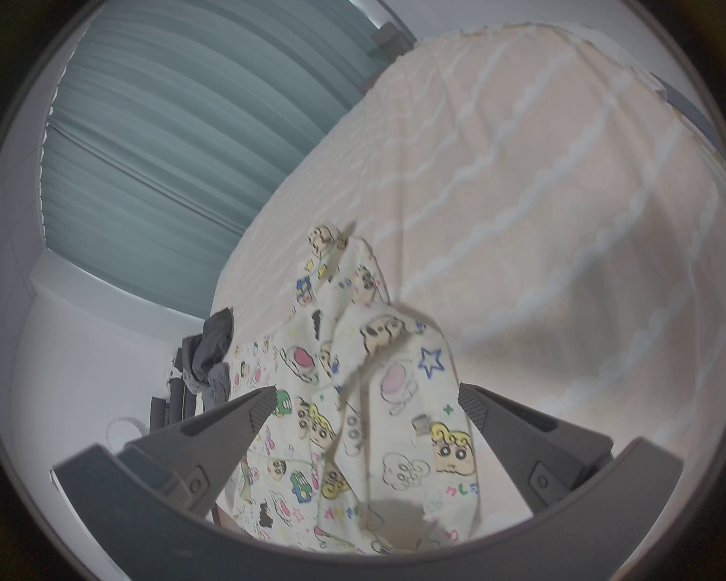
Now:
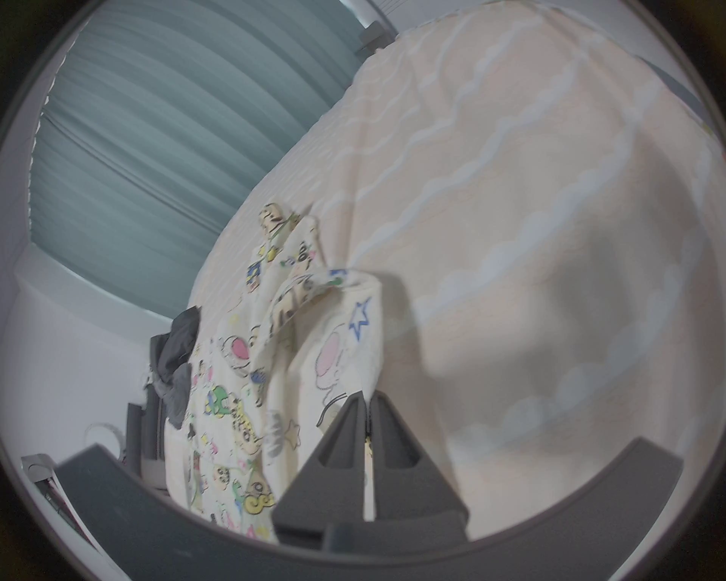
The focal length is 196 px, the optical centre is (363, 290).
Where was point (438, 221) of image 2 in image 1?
[483, 263]
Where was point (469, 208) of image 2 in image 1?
[508, 255]
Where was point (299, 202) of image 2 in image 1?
[338, 217]
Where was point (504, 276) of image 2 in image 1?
[530, 315]
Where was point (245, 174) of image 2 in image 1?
[259, 173]
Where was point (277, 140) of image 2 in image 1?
[294, 141]
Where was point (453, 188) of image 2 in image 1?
[494, 232]
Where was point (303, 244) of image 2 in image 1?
[365, 271]
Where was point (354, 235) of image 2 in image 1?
[410, 265]
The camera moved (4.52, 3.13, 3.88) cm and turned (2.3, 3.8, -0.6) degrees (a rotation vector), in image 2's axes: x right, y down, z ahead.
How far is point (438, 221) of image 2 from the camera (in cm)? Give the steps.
In image 1: (483, 263)
Lens distortion: too large to triangulate
Depth: about 12.7 cm
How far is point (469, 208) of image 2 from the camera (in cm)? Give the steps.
In image 1: (508, 255)
Lens distortion: too large to triangulate
Depth: about 11.4 cm
